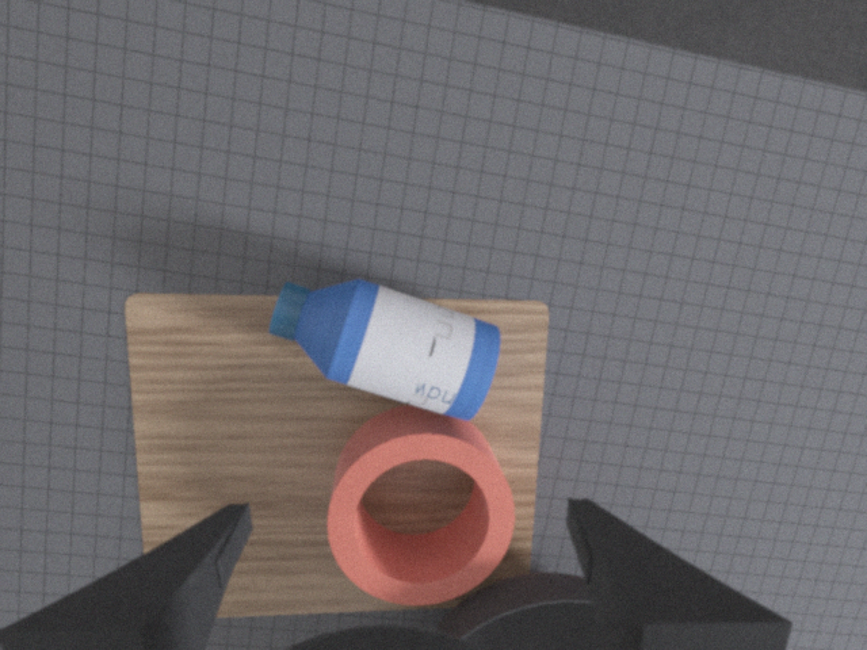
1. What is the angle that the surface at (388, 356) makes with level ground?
2 deg
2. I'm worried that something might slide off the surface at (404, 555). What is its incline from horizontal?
90 deg
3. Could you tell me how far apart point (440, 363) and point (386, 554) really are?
5.2 inches
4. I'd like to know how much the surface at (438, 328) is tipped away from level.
45 deg
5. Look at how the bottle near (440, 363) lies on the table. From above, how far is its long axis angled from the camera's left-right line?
20 deg
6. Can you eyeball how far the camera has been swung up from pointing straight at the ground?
12 deg
